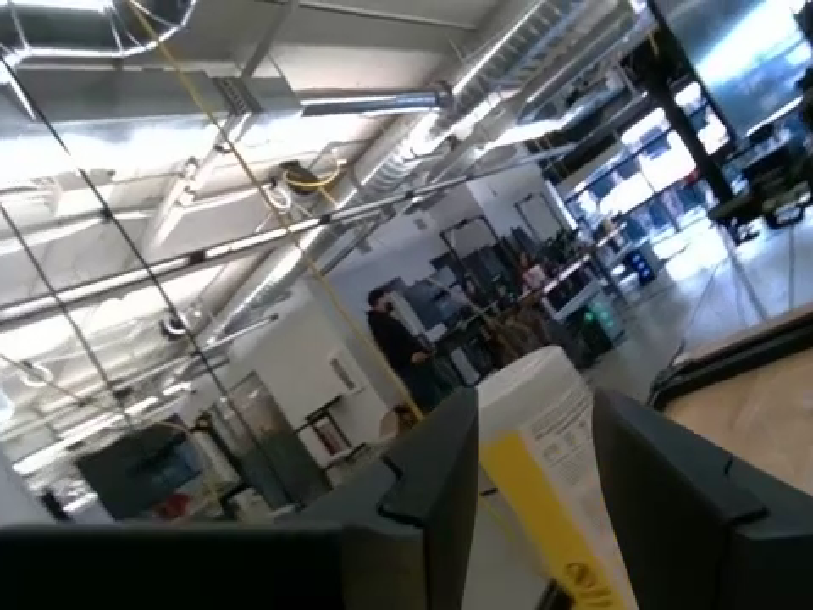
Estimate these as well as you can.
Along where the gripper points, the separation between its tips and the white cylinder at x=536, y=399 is 0.266 m.
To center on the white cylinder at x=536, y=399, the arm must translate right.
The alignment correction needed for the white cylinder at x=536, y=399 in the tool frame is 0.029 m right and 0.146 m down.
